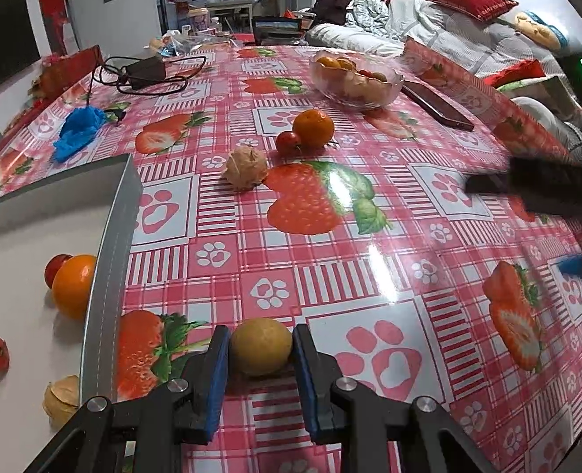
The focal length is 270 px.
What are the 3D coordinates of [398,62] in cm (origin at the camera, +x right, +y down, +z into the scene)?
(28.6, -44.8, 55.2)

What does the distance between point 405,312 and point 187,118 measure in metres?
0.28

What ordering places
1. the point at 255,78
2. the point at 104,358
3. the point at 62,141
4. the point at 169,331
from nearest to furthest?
the point at 104,358, the point at 169,331, the point at 62,141, the point at 255,78

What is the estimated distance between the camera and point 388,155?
235 millimetres

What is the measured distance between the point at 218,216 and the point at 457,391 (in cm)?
17.8

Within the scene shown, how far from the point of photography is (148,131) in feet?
0.82

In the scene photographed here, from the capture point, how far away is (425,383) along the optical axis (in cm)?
11.0

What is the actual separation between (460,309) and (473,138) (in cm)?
30.3

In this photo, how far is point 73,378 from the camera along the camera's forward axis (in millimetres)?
78

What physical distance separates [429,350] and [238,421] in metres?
0.10

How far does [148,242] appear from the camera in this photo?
0.510ft

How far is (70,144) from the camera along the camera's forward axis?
23.6 cm

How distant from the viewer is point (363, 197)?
0.19 m

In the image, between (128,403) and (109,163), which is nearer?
(128,403)

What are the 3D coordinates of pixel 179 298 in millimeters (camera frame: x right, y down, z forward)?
(-59, 32, 132)

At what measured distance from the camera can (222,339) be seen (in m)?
0.10

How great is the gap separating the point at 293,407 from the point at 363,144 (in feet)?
0.75

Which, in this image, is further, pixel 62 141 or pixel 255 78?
pixel 255 78

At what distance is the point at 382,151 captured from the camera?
240 millimetres

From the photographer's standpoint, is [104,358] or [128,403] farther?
[104,358]

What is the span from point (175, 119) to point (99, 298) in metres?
0.24

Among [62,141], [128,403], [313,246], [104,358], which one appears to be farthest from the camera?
[62,141]

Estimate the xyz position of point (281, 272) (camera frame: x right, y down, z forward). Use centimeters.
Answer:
(-0.5, 2.0, 14.7)
